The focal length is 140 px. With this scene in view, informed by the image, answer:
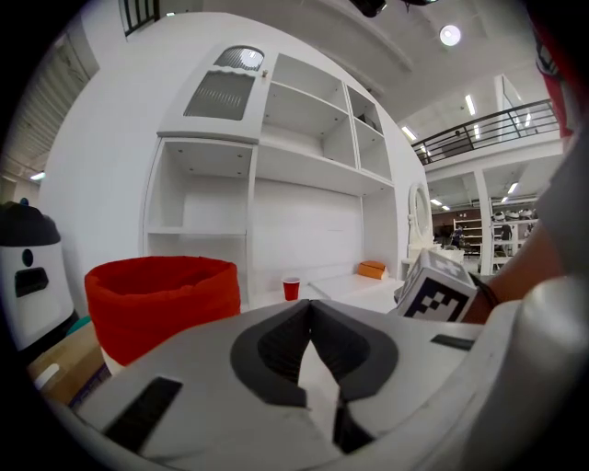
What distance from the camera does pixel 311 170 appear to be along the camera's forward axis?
0.500 metres

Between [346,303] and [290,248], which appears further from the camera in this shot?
[290,248]

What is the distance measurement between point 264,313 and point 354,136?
692mm

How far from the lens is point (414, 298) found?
10.8 cm

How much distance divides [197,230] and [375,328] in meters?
0.362

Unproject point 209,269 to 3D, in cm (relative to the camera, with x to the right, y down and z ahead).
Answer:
(-14.0, 5.2, 18.7)

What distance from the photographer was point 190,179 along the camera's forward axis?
43.3cm

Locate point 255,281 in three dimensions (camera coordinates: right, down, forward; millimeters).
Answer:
(-187, 189, 540)

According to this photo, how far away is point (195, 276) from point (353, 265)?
2.472 feet

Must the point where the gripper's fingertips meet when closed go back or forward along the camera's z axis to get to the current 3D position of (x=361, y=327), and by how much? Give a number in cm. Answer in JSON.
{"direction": "back", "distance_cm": 4.6}

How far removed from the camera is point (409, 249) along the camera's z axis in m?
1.056

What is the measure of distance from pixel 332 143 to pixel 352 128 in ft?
0.419

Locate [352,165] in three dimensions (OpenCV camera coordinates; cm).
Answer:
(21.2, -28.6, 51.5)

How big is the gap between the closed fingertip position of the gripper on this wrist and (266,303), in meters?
0.401

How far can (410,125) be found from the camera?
2.151m

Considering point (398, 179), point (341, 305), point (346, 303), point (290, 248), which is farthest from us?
point (398, 179)

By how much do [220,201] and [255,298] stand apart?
39.0 cm

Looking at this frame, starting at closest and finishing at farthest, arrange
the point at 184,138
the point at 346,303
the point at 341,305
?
the point at 341,305
the point at 184,138
the point at 346,303

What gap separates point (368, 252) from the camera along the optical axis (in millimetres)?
756

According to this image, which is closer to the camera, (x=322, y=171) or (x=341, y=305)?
(x=341, y=305)

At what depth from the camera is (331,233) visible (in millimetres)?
708

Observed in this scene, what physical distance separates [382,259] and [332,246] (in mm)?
281

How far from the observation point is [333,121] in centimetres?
55.5

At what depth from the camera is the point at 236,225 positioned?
0.509 metres

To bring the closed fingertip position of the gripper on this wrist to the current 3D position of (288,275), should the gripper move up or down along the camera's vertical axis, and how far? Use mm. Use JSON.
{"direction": "down", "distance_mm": 128}

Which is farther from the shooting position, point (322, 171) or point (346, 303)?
point (322, 171)

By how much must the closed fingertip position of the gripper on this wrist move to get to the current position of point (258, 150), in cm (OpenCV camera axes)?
(-13.4, -30.4, 25.5)
